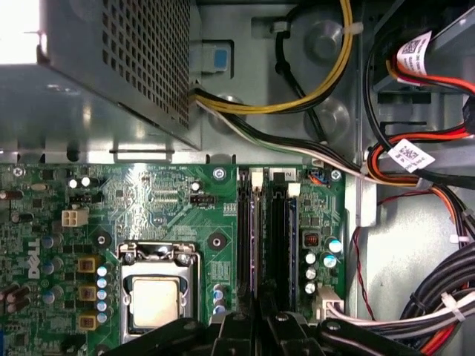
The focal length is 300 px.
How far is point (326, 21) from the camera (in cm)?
19.2
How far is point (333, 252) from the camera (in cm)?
17.9
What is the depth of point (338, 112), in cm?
19.3
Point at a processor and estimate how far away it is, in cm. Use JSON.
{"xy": [154, 300], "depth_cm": 18.3}
